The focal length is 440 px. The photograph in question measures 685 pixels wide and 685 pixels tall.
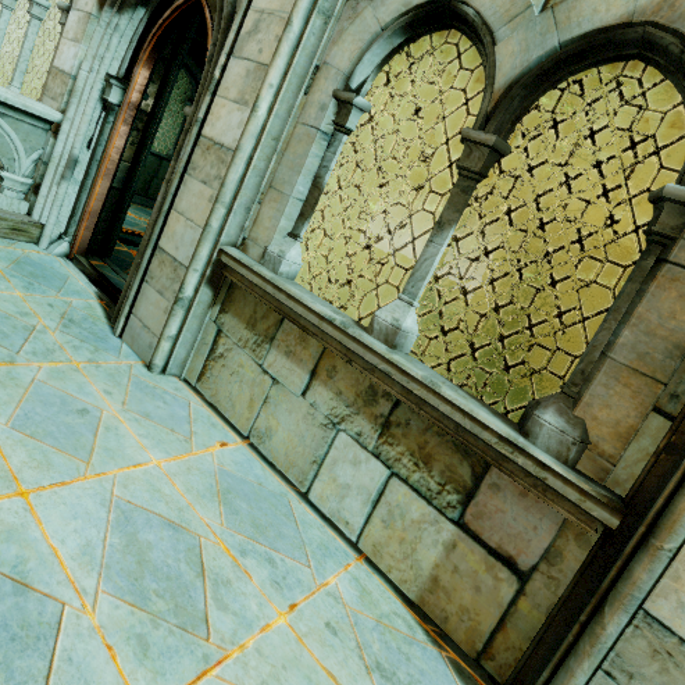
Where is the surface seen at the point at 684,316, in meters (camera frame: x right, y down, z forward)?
(1.33, -0.11, 1.67)

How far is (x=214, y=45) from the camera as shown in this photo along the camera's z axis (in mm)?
3131

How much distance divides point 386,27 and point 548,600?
305 centimetres

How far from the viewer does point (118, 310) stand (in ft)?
12.0

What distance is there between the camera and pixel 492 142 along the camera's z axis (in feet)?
6.80

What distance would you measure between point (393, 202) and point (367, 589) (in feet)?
51.4

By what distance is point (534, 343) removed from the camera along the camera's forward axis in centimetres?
1358

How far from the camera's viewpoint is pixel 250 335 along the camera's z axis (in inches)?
117

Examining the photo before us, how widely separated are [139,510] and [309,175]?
6.76ft

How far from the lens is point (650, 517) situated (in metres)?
1.67

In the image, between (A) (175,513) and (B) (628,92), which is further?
(B) (628,92)

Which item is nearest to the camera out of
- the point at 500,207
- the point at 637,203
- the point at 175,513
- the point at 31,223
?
the point at 175,513

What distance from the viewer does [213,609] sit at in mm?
1861

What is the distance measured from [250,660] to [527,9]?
305 centimetres

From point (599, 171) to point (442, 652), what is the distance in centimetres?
1465

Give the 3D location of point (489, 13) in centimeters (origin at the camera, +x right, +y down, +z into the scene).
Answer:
(75, -168, 210)

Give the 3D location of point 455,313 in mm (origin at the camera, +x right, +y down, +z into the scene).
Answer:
(4920, -1338, 19058)

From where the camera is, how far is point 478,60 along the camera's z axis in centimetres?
225

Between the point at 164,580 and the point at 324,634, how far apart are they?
69 cm

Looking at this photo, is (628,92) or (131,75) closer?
(131,75)

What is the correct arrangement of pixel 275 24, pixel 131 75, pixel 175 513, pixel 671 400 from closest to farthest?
pixel 671 400 < pixel 175 513 < pixel 275 24 < pixel 131 75

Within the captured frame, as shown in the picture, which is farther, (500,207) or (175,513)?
(500,207)

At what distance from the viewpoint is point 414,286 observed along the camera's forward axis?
240cm
